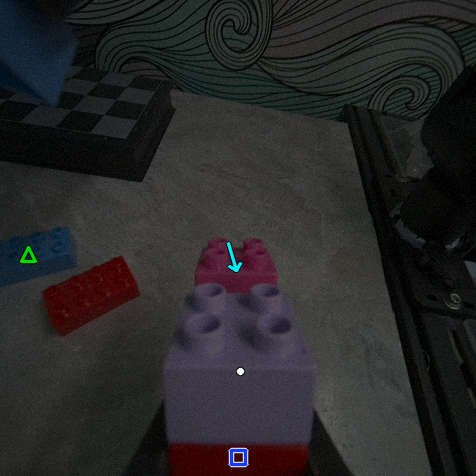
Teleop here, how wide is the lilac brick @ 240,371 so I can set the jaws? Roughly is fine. 3 cm.
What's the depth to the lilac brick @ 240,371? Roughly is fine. 5 cm.
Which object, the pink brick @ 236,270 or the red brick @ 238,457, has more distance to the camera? The pink brick.
